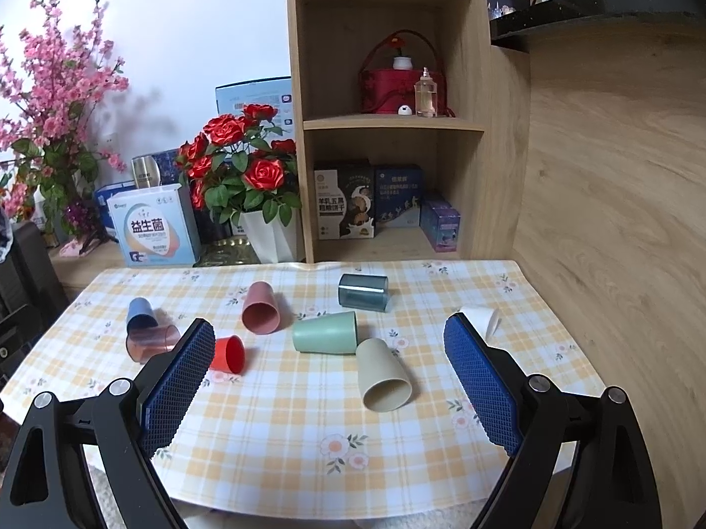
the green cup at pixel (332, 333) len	10.6 cm.
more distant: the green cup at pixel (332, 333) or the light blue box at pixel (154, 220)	The light blue box.
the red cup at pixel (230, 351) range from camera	47.7 cm.
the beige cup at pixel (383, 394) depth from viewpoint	41.4 cm.
